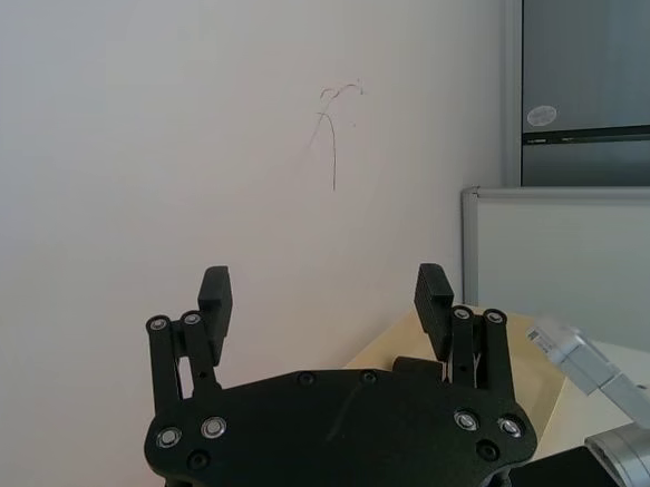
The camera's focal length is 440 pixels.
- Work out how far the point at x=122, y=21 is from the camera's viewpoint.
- Approximately 0.373 m.
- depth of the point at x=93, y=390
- 0.392 m from the camera.
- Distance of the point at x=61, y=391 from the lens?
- 0.372 m or so.
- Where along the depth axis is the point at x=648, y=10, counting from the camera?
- Somewhere near 0.923 m.
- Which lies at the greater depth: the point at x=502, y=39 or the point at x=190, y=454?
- The point at x=502, y=39 is the more distant one.
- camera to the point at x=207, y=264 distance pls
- It's roughly 0.472 m from the lens.
